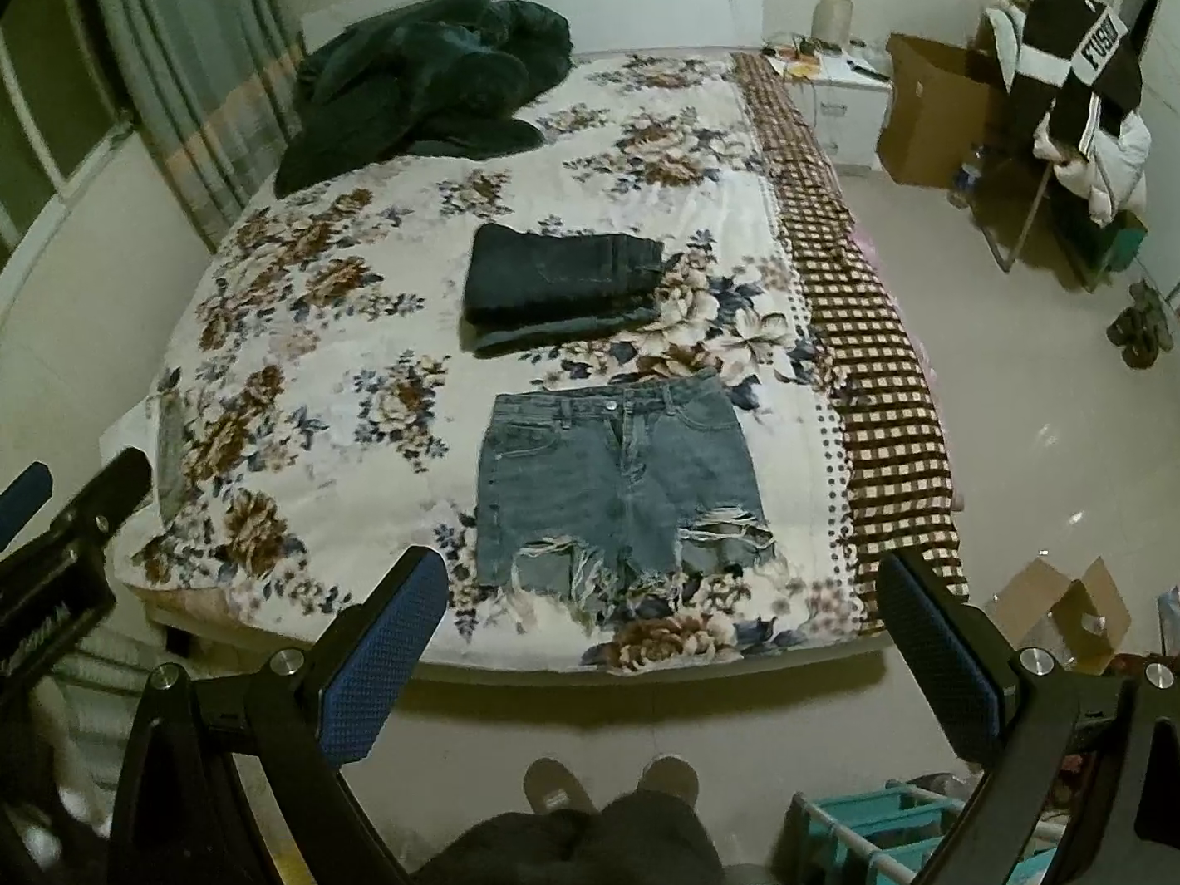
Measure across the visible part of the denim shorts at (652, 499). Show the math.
Actual span ~ 43.2 cm
Edge pixels: (475, 518), (758, 488)
Span in the image = sqrt((758 - 475)**2 + (518 - 488)**2) = 285 px
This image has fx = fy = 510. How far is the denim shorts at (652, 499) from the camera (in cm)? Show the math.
Depth = focal length * actual span / span in the image = 510 * 43.2 / 285 = 77.3 cm
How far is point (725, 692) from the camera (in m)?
1.003
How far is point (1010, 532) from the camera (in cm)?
118.4
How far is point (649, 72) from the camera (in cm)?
151.4
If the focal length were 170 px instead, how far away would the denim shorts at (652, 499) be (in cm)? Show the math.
Depth = focal length * actual span / span in the image = 170 * 43.2 / 285 = 25.8 cm
